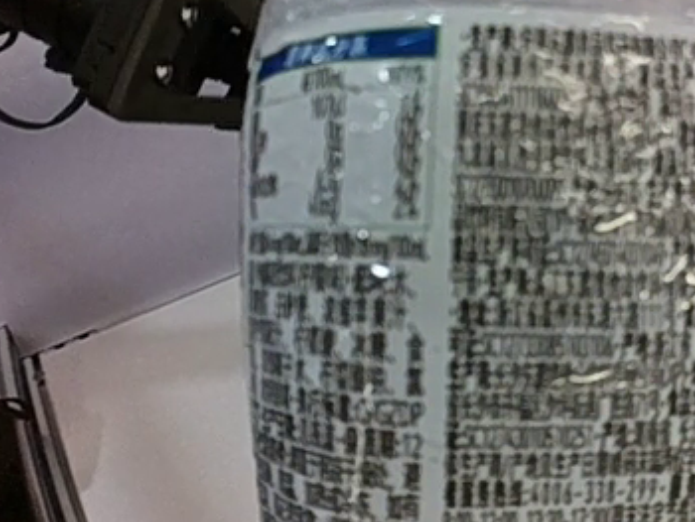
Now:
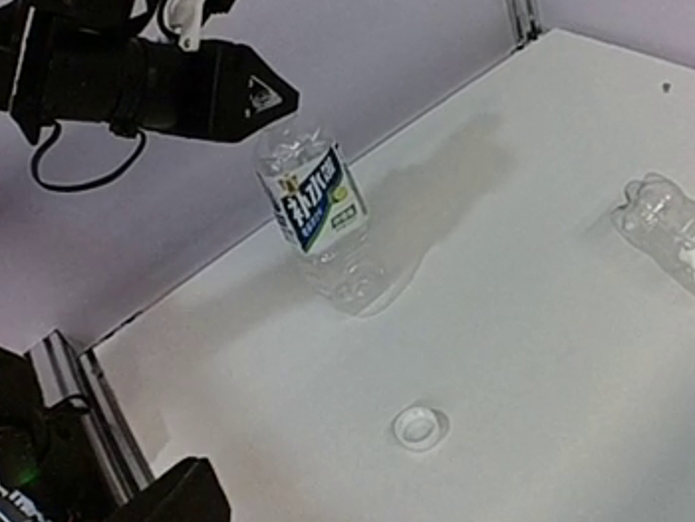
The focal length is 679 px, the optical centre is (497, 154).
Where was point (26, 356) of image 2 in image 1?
out of view
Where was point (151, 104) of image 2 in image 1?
moved
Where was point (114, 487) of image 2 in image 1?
[36, 501]
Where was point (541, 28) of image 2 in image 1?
hidden
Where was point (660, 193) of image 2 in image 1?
hidden
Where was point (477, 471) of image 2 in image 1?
out of view
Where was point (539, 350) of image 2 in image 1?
hidden
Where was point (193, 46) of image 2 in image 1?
moved
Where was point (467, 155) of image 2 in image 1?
hidden
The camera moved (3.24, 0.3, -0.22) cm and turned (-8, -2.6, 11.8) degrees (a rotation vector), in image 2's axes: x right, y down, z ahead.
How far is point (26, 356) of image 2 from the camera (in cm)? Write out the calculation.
In image 1: out of view, so can't triangulate
Estimated depth ≈ 58.7 cm
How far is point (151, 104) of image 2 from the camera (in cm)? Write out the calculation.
In image 1: it moved, so can't triangulate
Estimated depth ≈ 38.6 cm
